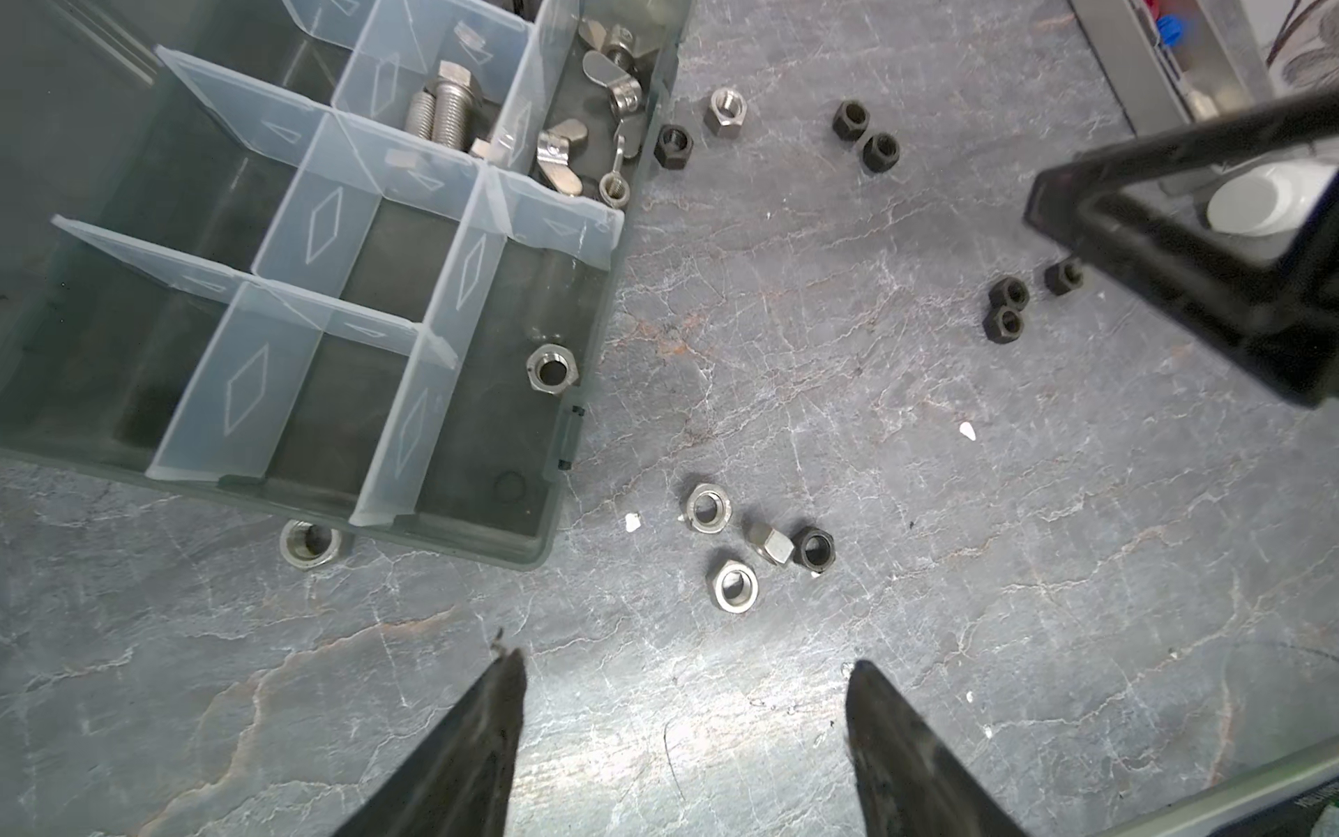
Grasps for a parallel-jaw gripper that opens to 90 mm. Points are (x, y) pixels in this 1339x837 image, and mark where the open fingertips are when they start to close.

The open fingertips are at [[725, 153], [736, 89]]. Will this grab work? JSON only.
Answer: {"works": true}

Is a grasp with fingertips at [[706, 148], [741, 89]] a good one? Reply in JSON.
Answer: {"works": true}

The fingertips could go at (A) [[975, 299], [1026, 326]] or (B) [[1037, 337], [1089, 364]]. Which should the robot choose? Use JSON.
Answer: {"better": "A", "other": "misses"}

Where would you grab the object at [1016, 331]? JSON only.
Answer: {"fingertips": [[993, 365], [1009, 264]]}

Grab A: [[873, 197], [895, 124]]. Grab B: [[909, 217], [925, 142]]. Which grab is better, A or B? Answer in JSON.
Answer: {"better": "A", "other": "misses"}

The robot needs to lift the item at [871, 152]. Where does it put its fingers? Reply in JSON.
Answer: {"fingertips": [[877, 185], [880, 130]]}

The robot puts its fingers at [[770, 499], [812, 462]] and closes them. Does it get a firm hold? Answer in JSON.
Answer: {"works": false, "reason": "misses"}

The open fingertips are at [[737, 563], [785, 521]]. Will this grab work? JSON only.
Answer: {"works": true}

